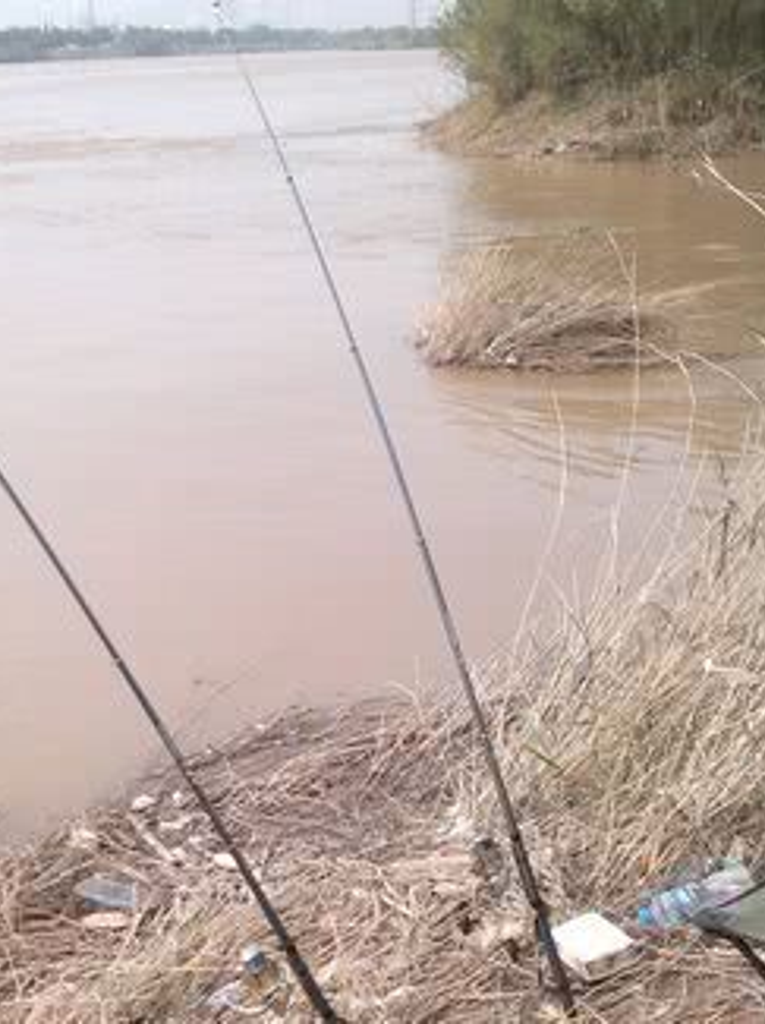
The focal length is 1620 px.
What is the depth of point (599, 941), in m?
2.97
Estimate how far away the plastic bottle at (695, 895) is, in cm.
303.0
